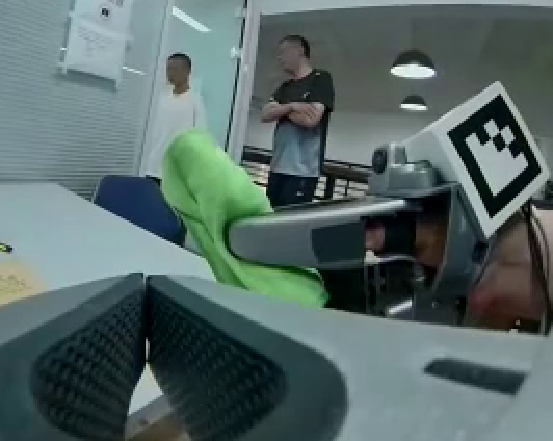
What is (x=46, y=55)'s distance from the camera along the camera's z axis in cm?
83.7

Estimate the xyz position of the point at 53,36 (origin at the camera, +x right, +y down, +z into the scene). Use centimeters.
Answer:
(-80.9, -68.3, 83.1)

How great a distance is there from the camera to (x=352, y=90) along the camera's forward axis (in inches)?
124.28

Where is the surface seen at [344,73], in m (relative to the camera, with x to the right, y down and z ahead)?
(0.768, -1.425, 3.154)

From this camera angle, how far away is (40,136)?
0.940 metres

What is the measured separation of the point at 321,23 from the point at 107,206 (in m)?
2.250

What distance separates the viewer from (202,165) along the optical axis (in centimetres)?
19.7

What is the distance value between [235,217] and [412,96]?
3318mm

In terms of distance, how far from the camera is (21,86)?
0.794 m

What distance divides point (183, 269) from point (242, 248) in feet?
1.844

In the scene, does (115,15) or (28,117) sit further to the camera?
(115,15)

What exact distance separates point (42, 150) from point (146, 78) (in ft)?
2.202

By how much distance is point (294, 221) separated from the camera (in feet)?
0.608

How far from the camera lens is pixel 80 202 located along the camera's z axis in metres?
0.931

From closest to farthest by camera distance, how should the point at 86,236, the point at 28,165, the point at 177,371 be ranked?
the point at 177,371
the point at 86,236
the point at 28,165

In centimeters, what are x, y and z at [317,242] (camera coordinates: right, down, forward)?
(2.2, 1.2, 18.4)

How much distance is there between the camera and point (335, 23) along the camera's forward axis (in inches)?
92.66

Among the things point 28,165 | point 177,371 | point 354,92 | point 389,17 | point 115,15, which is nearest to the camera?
point 177,371

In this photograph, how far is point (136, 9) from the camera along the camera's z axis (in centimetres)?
115.8

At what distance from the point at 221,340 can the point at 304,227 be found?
105 mm

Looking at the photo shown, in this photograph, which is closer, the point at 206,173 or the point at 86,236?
the point at 206,173

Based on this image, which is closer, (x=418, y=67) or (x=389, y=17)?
(x=389, y=17)

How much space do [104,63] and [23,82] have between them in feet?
1.306
